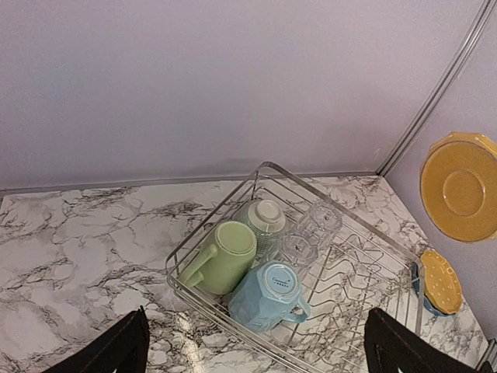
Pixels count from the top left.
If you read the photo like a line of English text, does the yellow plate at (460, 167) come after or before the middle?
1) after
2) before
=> 1)
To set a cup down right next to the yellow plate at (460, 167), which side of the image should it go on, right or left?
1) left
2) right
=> 2)
